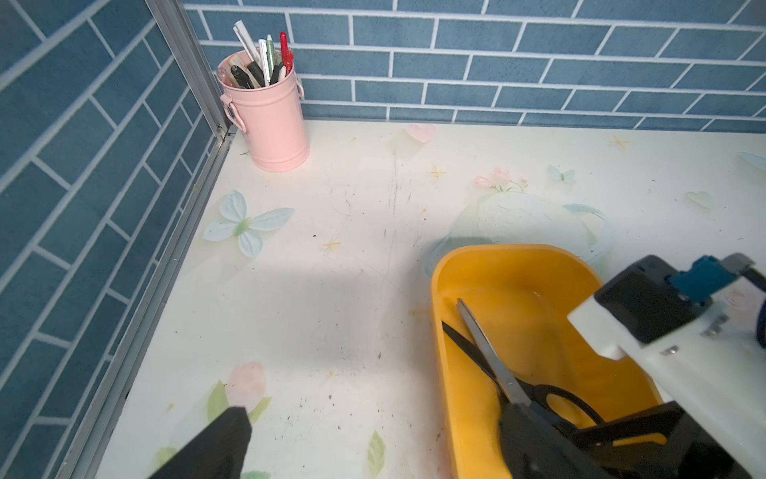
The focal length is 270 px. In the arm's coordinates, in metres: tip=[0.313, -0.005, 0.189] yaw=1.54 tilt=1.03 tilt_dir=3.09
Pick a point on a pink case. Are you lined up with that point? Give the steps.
Pink case: pixel (264, 112)
Going straight down, the gripper lands at: (368, 426)
Gap right in the image ~ -0.138 m
Gap up in the image ~ 0.325 m
Image right, in the arm's axes = (cos(yaw), sin(yaw)) = (cos(1.54), sin(1.54)) = (0.031, 1.000)
Image up, in the arm's axes = (-sin(yaw), cos(yaw)) = (-1.000, 0.031)
Move = gap right * image right + gap up * image up = -0.138 * (0.031, 1.000) + 0.325 * (-1.000, 0.031) = (-0.329, -0.128) m
New position = tip + move = (0.313, -0.005) + (-0.329, -0.128) = (-0.016, -0.133) m
Length of the move = sqrt((-0.329)**2 + (-0.128)**2) = 0.353 m
Lined up (within 0.02 m)? 0.353 >= 0.02, so no
